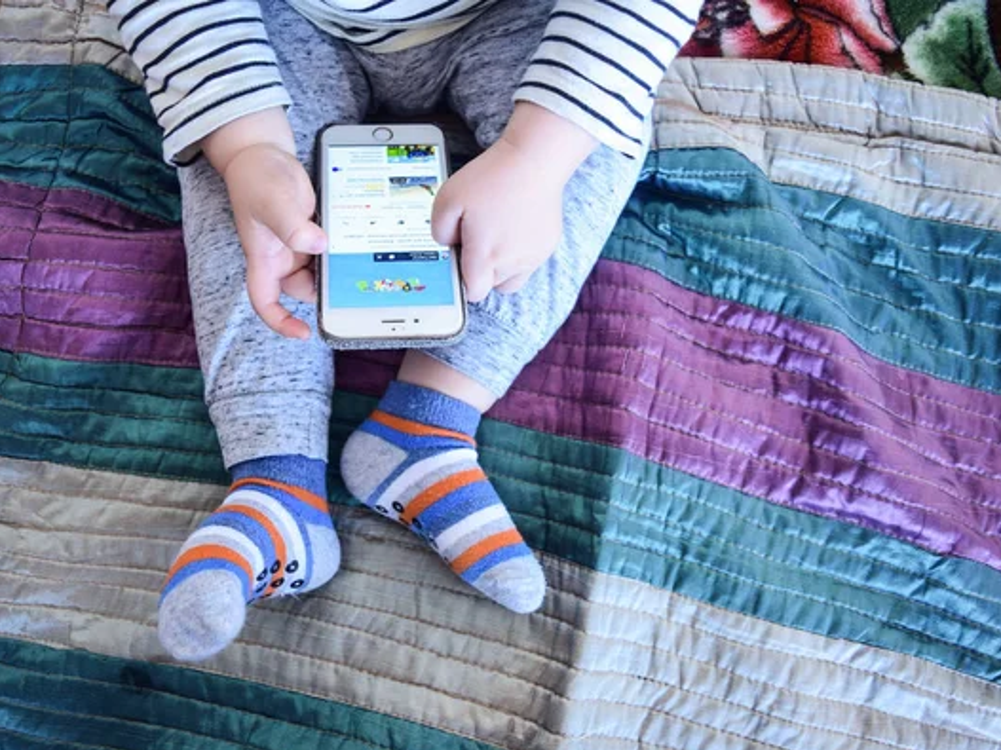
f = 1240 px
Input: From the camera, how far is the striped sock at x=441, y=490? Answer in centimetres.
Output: Approx. 62.3 cm
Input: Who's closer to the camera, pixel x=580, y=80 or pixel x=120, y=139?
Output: Pixel x=580, y=80
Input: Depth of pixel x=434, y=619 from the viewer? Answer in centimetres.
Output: Approx. 62.2 cm
